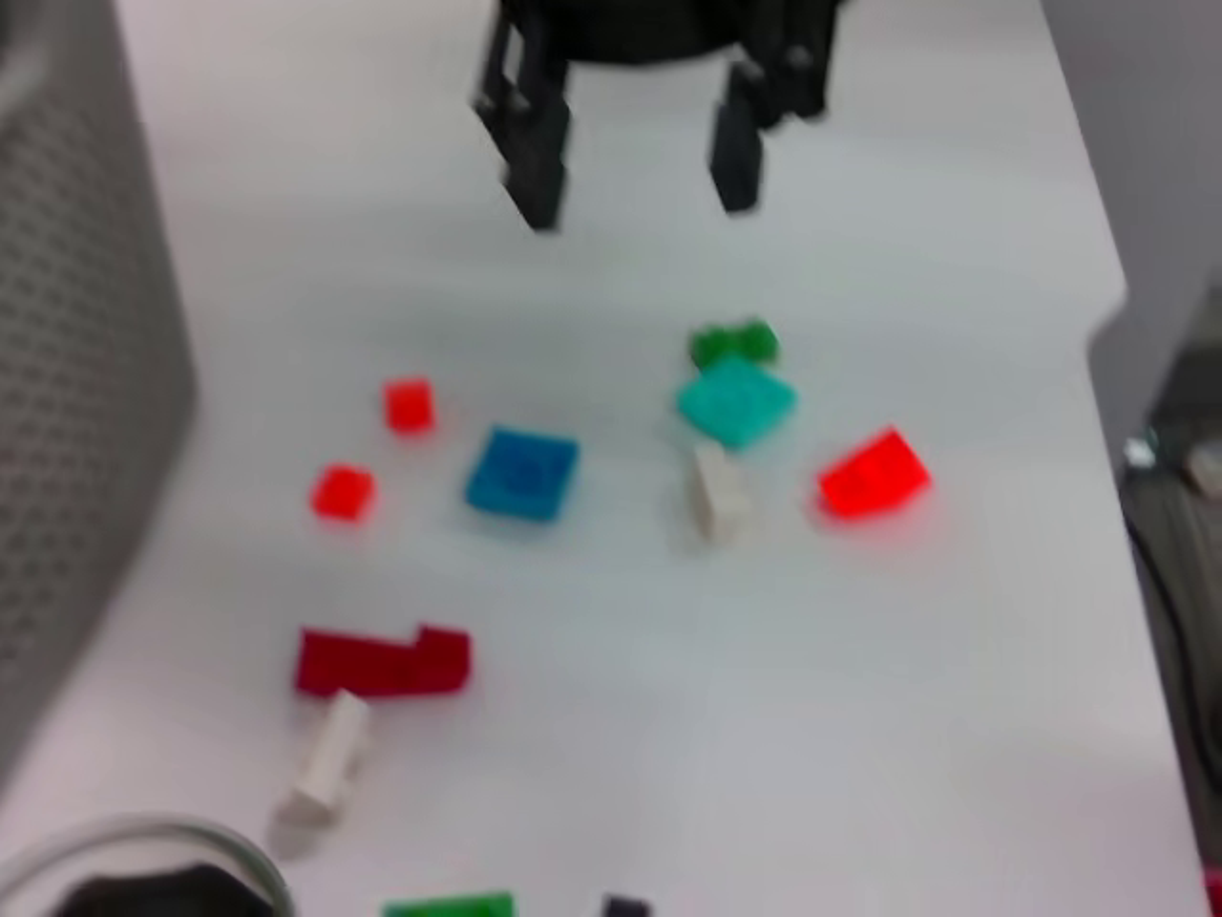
15mm of clearance, enough for the blue block? no
Based on this photo, what's the distance between the white counter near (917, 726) and the blue block near (522, 472) in mm? Just the number. 148
